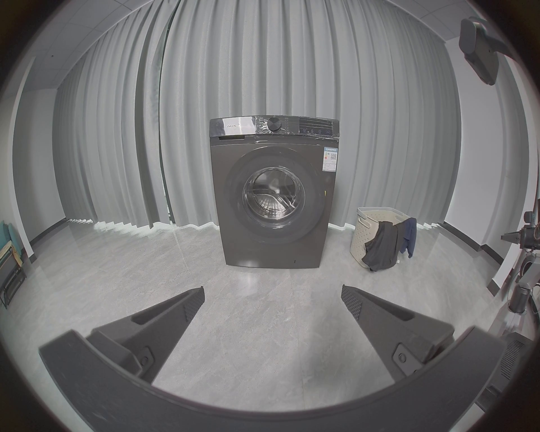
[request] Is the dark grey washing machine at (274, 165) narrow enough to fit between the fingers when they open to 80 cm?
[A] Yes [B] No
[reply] [A] Yes
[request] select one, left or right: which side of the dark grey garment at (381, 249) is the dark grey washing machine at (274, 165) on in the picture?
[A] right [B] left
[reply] [B] left
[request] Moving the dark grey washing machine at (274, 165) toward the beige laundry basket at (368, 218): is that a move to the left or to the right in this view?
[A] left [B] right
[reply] [B] right
